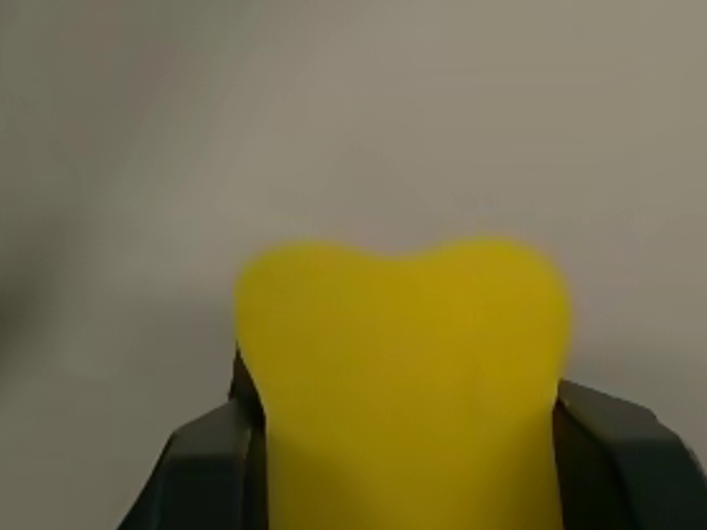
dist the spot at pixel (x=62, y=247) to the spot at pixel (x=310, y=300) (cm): 3.4
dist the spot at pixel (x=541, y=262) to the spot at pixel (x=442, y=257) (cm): 1.0
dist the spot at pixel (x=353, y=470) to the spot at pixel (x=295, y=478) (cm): 0.5
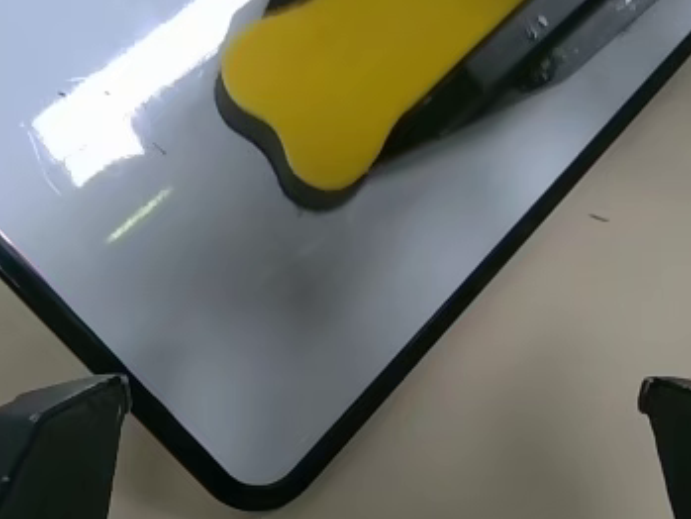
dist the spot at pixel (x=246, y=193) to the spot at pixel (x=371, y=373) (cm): 4.0
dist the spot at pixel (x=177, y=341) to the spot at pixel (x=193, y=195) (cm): 2.6
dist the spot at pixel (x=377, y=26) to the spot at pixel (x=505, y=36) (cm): 2.3
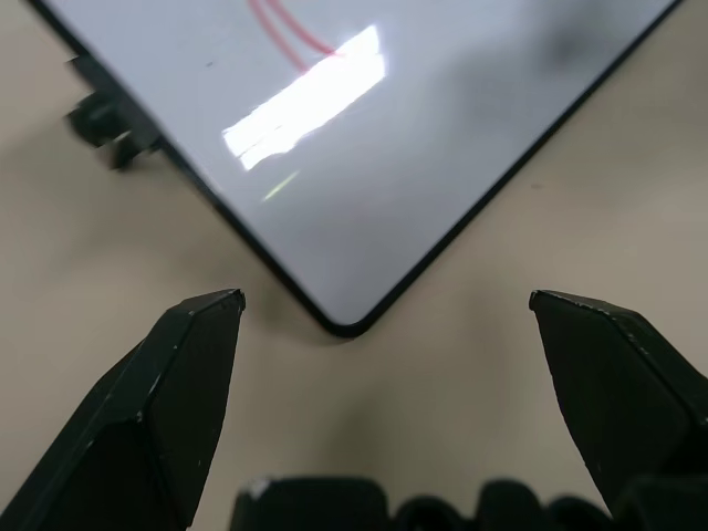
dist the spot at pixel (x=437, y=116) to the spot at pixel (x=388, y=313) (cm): 7.2
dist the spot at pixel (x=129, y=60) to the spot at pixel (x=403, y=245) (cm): 10.1
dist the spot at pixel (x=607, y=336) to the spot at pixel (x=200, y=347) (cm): 7.1
